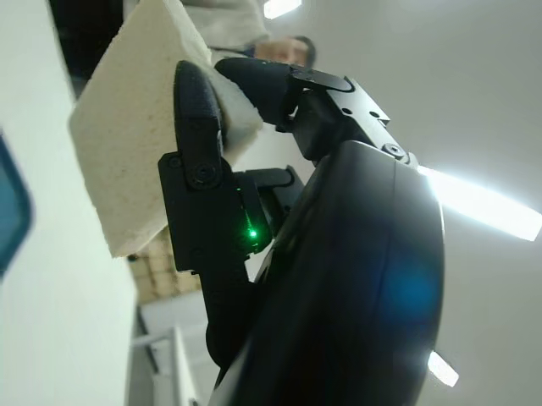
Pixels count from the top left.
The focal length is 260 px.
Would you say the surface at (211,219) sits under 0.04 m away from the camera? No
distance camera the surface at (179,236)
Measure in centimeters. That's 7.3 cm.
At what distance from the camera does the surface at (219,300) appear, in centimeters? Roughly 6.9 cm.
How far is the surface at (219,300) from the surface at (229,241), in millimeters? ~16 mm
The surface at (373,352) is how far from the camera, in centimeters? Approximately 5.0 cm.
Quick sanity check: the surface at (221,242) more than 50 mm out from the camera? Yes
